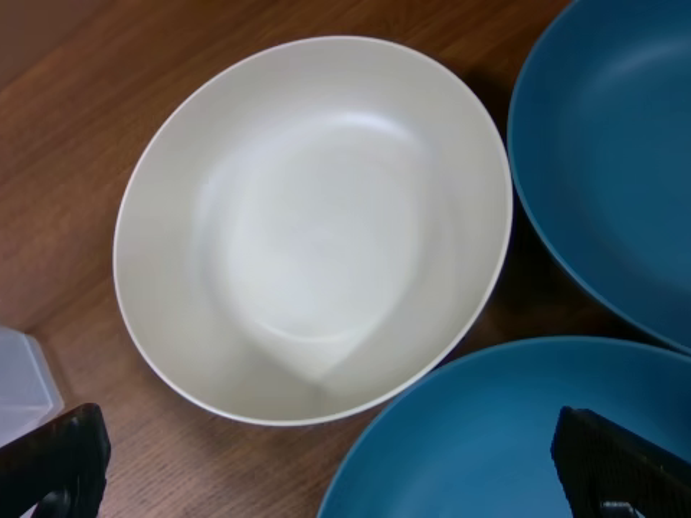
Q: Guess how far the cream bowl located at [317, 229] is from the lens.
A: 10.7 inches
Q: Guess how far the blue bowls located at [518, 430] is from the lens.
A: 8.1 inches
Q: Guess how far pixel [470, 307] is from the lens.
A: 7.7 inches
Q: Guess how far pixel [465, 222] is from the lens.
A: 9.2 inches
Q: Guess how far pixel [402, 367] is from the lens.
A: 8.3 inches
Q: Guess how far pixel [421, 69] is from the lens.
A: 9.6 inches
